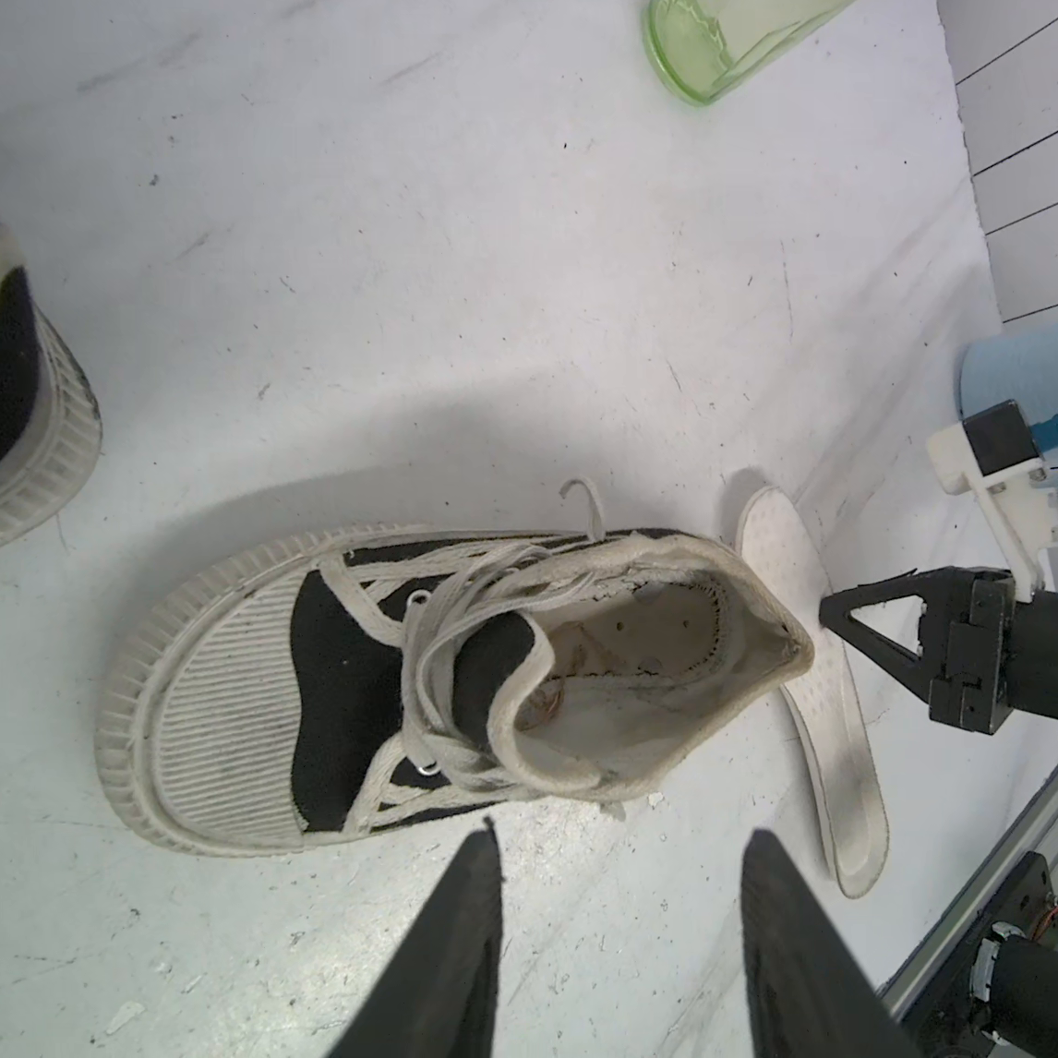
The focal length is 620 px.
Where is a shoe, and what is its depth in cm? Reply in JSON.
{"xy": [371, 679], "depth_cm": 20.0}
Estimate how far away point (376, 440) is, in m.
0.241
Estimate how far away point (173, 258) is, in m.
0.208
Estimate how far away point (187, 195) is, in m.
0.212
